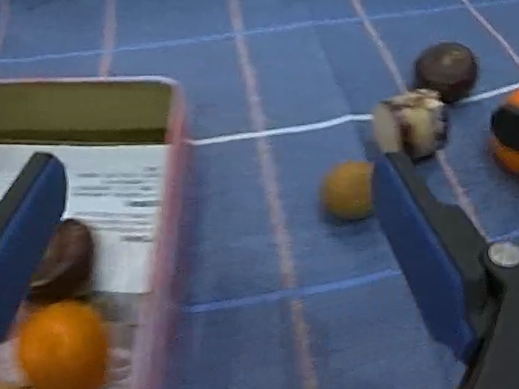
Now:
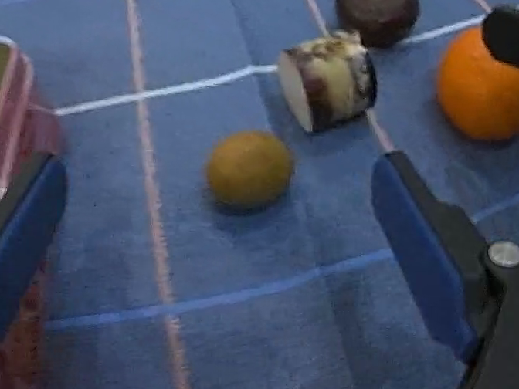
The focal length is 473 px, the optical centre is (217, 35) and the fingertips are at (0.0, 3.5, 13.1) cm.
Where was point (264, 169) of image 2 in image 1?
[365, 190]
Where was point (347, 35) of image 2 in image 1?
[428, 92]
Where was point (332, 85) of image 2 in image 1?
[417, 129]
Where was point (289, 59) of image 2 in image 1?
[384, 108]
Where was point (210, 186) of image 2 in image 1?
[323, 203]
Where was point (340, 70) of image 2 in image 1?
[423, 118]
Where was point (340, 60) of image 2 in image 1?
[424, 111]
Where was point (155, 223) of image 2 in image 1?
[279, 230]
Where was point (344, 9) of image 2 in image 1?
[421, 72]
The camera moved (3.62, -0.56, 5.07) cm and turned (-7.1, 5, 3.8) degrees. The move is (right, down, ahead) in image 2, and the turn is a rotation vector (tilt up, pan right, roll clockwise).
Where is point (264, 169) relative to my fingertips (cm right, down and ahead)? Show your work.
Same point in image 1: (365, 190)
Lens distortion: too large to triangulate
Depth by eye ≈ 14.7 cm
Right of the camera = (x − centre x) × depth / focal length = (264 − 217) × 14.7 / 473 = 1.5 cm
Down from the camera = (y − centre y) × depth / focal length = (169 − 35) × 14.7 / 473 = 4.2 cm
From the fingertips = (right, down, depth) − fingertips = (1.5, 4.2, 14.7) − (0.0, 3.5, 13.1) = (1.5, 0.7, 1.6) cm
If I closed now, would that point be between the fingertips? maybe
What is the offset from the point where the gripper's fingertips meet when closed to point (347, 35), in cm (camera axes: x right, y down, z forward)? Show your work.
Same point in image 1: (428, 92)
Lens distortion: too large to triangulate
Depth by eye ≈ 17.3 cm
Right of the camera = (x − centre x) × depth / focal length = (347 − 217) × 17.3 / 473 = 4.8 cm
Down from the camera = (y − centre y) × depth / focal length = (35 − 35) × 17.3 / 473 = 0.0 cm
From the fingertips = (right, down, depth) − fingertips = (4.8, 0.0, 17.3) − (0.0, 3.5, 13.1) = (4.8, -3.5, 4.2) cm
If I closed now, would that point be between the fingertips? no
